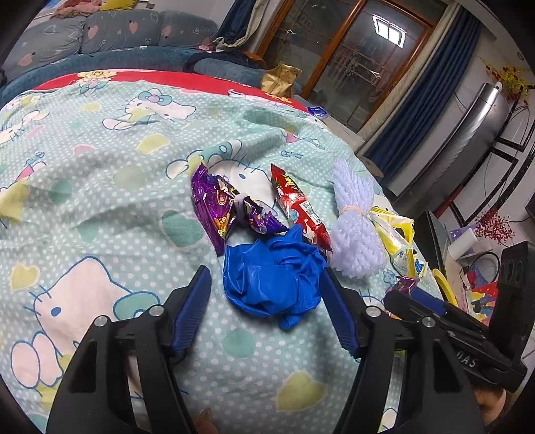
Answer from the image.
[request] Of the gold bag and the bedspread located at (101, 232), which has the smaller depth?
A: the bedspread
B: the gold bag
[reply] A
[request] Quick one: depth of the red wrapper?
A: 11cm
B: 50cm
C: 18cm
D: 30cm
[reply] C
